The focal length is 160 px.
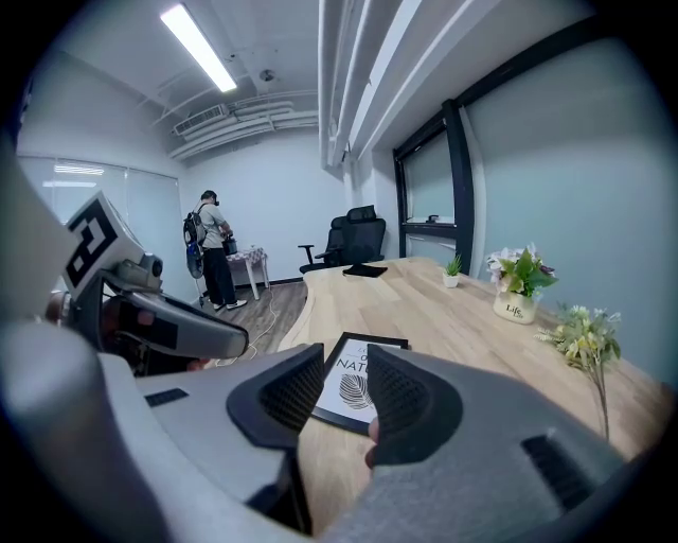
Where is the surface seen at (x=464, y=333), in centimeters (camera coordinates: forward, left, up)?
(30.2, -28.7, -15.3)

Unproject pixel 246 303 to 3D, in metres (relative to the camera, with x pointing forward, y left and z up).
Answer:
(2.234, 1.476, -0.557)

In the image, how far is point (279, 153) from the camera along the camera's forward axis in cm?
231.7

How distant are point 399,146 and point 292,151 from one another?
1869mm

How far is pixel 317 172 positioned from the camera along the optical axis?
8.091 ft

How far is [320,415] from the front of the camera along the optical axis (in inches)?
7.28

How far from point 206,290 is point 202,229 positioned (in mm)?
1634

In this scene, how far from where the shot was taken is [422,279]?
635mm

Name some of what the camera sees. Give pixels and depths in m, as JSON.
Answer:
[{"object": "person", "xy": [214, 260], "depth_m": 1.783}]

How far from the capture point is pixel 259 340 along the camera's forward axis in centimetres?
141.8

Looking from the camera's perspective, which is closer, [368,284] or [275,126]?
[368,284]

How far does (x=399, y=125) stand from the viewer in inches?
39.84

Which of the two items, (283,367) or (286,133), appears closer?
(283,367)

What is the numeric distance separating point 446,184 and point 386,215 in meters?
0.770

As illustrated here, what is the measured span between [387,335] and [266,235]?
279.5 centimetres

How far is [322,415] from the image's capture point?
185mm

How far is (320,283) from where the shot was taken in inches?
29.30

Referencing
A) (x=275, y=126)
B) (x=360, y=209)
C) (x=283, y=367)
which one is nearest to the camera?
(x=283, y=367)
